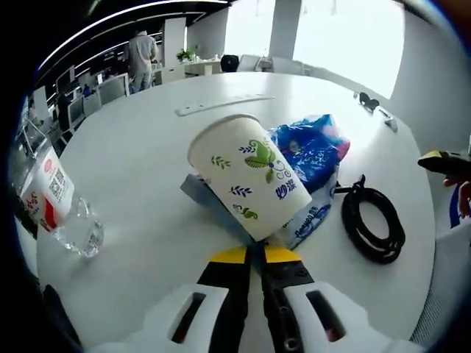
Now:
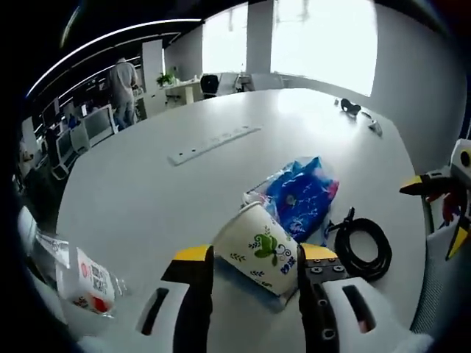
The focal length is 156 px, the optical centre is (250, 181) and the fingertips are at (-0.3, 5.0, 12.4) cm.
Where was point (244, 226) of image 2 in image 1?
[236, 131]
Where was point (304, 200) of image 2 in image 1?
[308, 152]
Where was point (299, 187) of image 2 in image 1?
[305, 140]
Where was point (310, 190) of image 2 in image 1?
[317, 144]
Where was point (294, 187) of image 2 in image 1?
[299, 137]
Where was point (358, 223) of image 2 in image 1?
[368, 193]
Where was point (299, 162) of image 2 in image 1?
[308, 119]
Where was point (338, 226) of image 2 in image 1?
[346, 189]
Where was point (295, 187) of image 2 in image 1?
[300, 138]
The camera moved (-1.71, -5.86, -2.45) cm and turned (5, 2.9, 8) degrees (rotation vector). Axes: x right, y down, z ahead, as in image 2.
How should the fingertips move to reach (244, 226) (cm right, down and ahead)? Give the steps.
In image 1: (236, 131)
Lens distortion: small
With the camera's turn undone = (236, 131) rotated by (-5, -2.9, -8) degrees = (223, 148)
Shift in y = 148 − 226 = -78 px
Pixels from centre = 148 − 181 = -33 px
Depth = (focal length × move down − pixels from centre × move ahead) ÷ shift = (156 × (-5.86) − (-33) × (-2.45)) ÷ (-78) = (-914.16 − 80.85) ÷ (-78) = -995.01 ÷ (-78) = 12.8 cm
Right of the camera ≈ -0.5 cm
Down from the camera ≈ 3.9 cm
From the fingertips = (right, down, depth) − fingertips = (-0.5, 3.9, 12.8) − (-0.3, 5.0, 12.4) = (-0.2, -1.1, 0.4) cm
Between the fingers? maybe
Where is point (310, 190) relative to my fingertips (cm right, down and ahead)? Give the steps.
In image 1: (317, 144)
Lens distortion: too large to triangulate
Depth by eye ≈ 22.2 cm
Right of the camera ≈ 9.1 cm
Down from the camera ≈ 1.3 cm
From the fingertips = (right, down, depth) − fingertips = (9.1, 1.3, 22.2) − (-0.3, 5.0, 12.4) = (9.4, -3.7, 9.8) cm
Between the fingers? no
